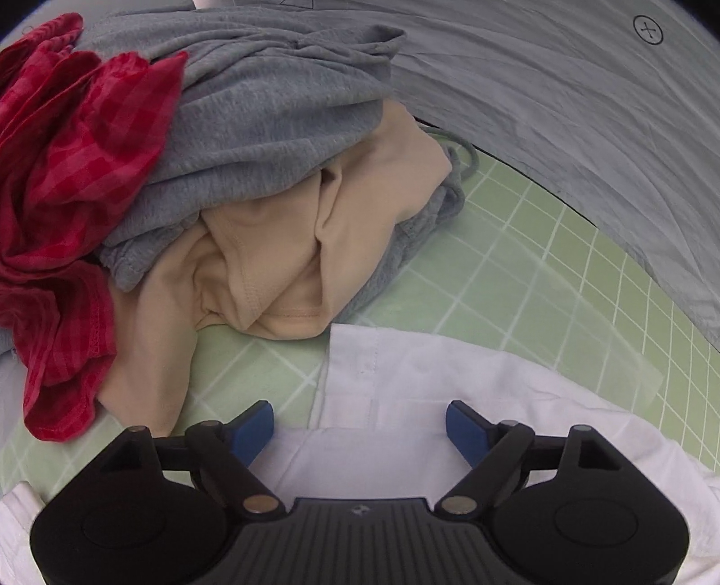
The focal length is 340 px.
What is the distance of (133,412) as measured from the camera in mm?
138

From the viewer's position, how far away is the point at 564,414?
14.9cm

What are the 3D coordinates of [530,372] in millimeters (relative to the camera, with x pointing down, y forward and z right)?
(25, 163, 91)

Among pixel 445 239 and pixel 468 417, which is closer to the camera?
pixel 468 417

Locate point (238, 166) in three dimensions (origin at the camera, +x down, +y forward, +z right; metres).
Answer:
(-0.065, 0.120, -0.050)

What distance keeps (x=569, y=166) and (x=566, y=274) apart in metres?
0.118

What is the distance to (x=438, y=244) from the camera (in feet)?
0.717

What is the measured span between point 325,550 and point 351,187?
162 mm

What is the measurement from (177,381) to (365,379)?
3.62 inches

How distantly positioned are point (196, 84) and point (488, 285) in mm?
201

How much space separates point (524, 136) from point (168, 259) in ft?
1.013

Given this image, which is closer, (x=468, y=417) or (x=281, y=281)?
(x=468, y=417)

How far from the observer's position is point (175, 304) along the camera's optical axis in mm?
138

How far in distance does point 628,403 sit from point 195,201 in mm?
279

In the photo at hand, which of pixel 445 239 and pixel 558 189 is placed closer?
pixel 445 239

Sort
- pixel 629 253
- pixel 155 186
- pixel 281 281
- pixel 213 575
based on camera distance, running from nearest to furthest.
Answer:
1. pixel 213 575
2. pixel 155 186
3. pixel 281 281
4. pixel 629 253

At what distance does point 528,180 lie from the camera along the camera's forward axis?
0.870ft

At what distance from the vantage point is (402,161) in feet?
0.613

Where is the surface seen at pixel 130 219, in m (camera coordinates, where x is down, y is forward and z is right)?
(-0.044, 0.109, -0.093)

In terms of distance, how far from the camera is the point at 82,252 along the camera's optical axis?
3.95 inches

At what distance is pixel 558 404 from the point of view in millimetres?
152

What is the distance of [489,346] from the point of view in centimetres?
18.7

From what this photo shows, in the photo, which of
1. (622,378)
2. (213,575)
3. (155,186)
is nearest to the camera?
(213,575)
